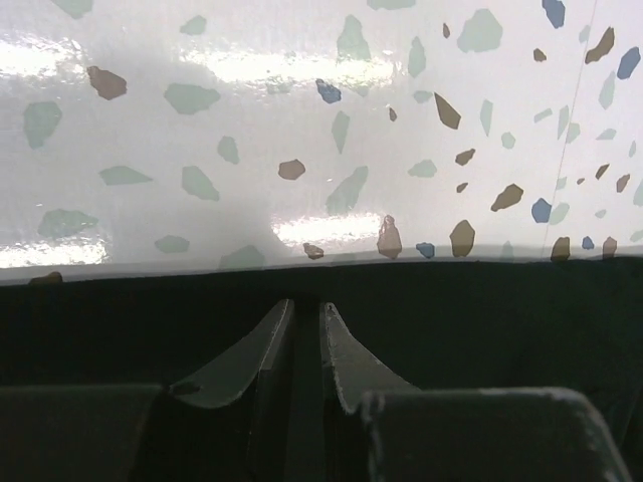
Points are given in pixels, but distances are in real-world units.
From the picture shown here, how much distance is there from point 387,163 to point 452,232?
0.050m

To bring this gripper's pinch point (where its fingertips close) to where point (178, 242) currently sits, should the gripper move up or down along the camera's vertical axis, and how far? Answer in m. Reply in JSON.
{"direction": "up", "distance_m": 0.025}

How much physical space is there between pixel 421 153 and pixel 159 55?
0.105m

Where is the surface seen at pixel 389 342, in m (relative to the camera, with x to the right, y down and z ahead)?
(0.029, 0.047, 0.187)

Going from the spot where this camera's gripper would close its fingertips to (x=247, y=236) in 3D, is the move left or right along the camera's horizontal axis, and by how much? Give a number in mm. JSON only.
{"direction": "left", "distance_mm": 23}

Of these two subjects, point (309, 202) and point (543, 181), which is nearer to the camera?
point (309, 202)

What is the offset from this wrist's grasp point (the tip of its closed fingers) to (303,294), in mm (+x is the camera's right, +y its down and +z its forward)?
(-2, -3, 16)

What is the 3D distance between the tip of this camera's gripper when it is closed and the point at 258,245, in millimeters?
31

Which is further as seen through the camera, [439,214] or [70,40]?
[439,214]

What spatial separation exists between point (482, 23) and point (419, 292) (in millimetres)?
118

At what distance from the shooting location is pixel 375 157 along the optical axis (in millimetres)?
160

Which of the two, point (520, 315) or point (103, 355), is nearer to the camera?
point (103, 355)

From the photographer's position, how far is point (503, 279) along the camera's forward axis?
7.99 inches

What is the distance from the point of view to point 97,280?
137mm

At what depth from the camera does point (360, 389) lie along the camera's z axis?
0.235 feet

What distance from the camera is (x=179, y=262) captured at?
0.479 feet

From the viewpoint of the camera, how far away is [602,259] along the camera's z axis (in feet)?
0.746

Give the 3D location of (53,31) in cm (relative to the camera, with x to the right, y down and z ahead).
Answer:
(-7.9, -6.1, 11.2)

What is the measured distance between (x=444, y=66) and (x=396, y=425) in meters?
0.158

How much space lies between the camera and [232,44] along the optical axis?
0.129m

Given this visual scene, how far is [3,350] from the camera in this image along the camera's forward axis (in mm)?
131

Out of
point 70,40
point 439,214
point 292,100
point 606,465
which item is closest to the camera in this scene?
point 606,465

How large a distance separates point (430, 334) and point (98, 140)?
0.535 ft

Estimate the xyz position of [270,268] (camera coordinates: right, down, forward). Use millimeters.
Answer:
(-23, 10, 159)

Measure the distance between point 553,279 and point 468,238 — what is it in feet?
0.214

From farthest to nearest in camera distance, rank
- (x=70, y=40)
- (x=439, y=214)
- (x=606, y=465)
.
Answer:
(x=439, y=214) → (x=70, y=40) → (x=606, y=465)

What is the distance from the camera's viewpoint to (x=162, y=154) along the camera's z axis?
13.2 cm
